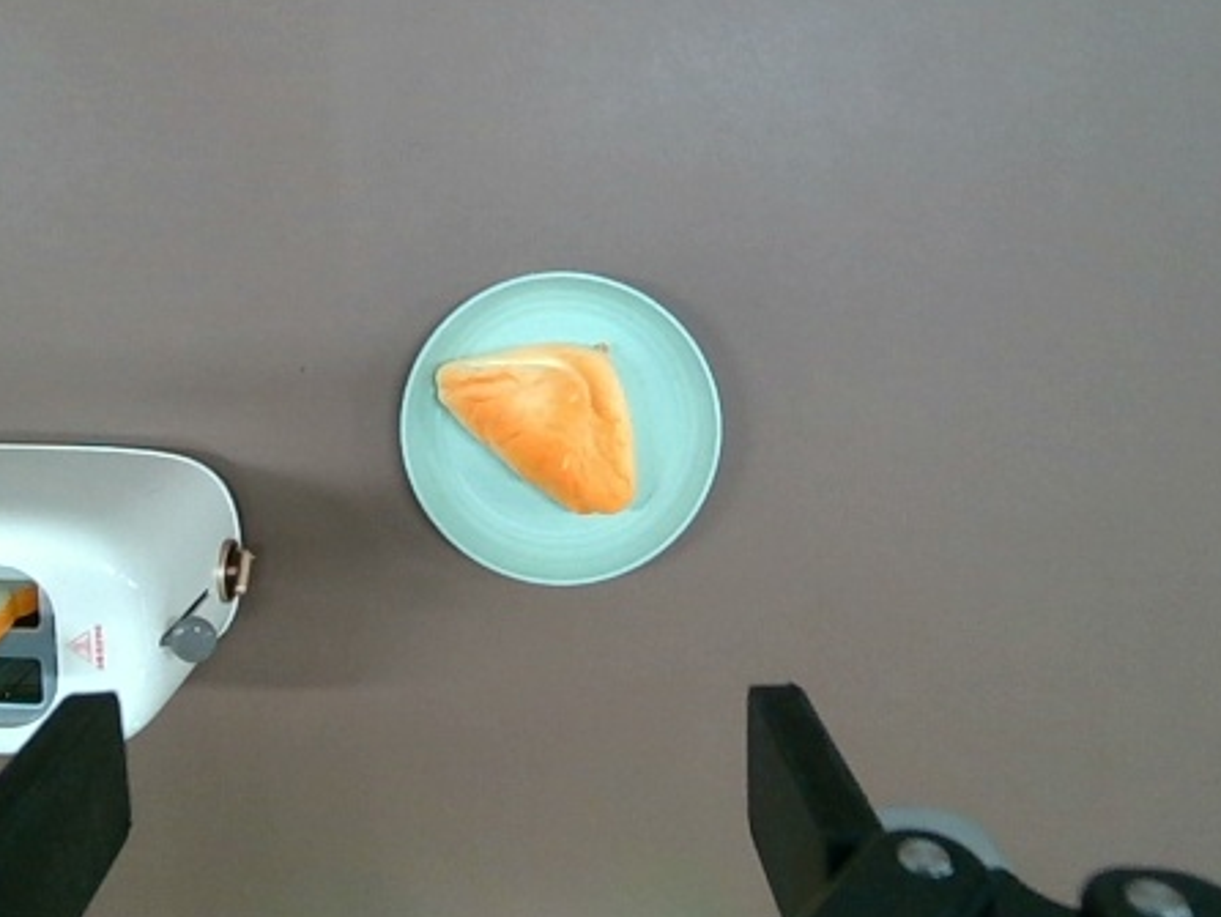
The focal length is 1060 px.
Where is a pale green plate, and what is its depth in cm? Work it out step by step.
Location: (480, 505)
Edges: (401, 429), (721, 429)
Apparent size = 721 - 401 = 320 px
Physical size ~ 20.2 cm
Depth = focal length * physical size / apparent size = 1060 * 20.2 / 320 = 66.9 cm
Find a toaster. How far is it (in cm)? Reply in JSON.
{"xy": [132, 554], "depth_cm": 55.2}
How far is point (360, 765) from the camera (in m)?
0.719
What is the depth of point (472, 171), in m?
0.666
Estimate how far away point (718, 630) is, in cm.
69.7
